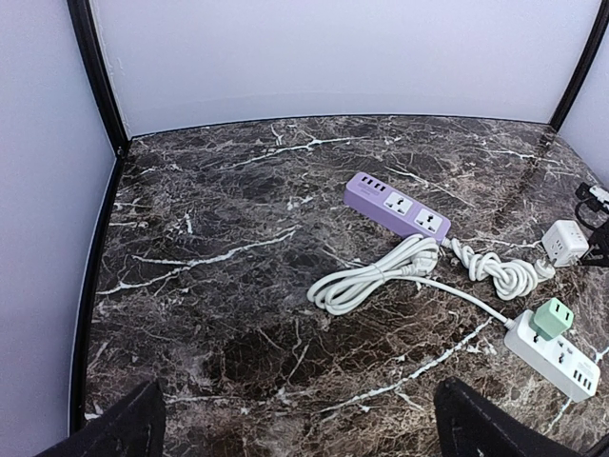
How far should I advance the hand so its fingertips are level with the white power strip at [557, 359]? I need it in cm. Answer in JSON. Answer: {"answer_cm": 14.3}
How far is the white power strip at [557, 359] laterally from where the fingertips are? I need it in cm. Answer in JSON. Count right as positive. Answer: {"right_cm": 32.1}
The green plug at [553, 318] is on the left or the right of the end effector? Answer in JSON. Answer: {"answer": "right"}
What's the approach-axis offset to the green plug at [553, 318] from the fingertips? I need it in cm. Answer in JSON. Answer: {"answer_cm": 16.1}
